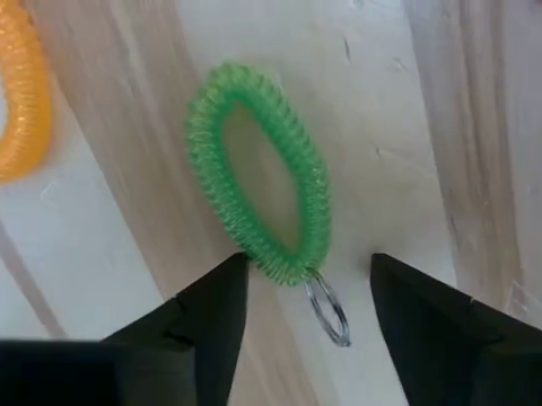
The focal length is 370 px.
What's the camera depth reading for the spot at pixel (x=315, y=369)?

Approx. 4.9 inches.

The spot at pixel (x=104, y=179) is how far from the camera?

Approx. 4.1 inches.

Which is nearer in depth, the spot at pixel (x=220, y=55) or the spot at pixel (x=184, y=311)?

The spot at pixel (x=184, y=311).

Give me the direct distance from the spot at pixel (x=220, y=55) to the spot at pixel (x=246, y=148).

Approx. 1.0 inches.

What distance is the spot at pixel (x=309, y=267) from the camera at?

Approx. 4.3 inches.

How long would a straight line from the spot at pixel (x=121, y=76) to the spot at pixel (x=309, y=267) be?

Approx. 2.9 inches.

Depth reading at the spot at pixel (x=246, y=148)?

Approx. 3.9 inches.

